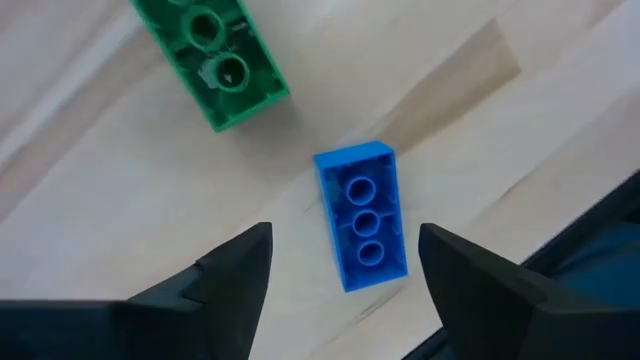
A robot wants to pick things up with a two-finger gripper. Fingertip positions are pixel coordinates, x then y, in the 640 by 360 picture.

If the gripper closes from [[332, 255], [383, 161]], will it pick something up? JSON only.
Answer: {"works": false, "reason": "too_narrow"}

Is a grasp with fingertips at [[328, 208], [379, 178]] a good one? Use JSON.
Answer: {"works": false, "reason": "too_narrow"}

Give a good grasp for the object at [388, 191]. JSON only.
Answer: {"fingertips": [[303, 223], [409, 197]]}

